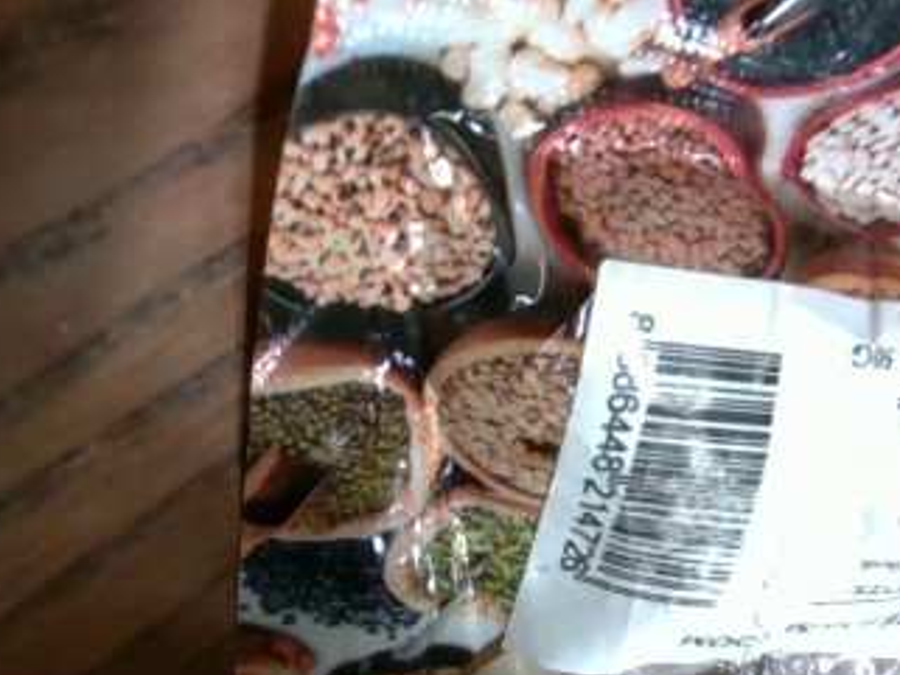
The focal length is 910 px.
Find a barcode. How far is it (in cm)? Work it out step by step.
Location: (674, 539)
Edges: (660, 599), (717, 348)
Apparent size = √((717 − 660)² + (599 − 348)²) = 257 px
True size ≈ 2.5 cm
Distance from the camera = focal length × true size ÷ apparent size = 910 × 2.5 ÷ 257 = 8.9 cm
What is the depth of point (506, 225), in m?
0.072
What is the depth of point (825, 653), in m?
0.103
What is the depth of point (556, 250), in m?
0.074
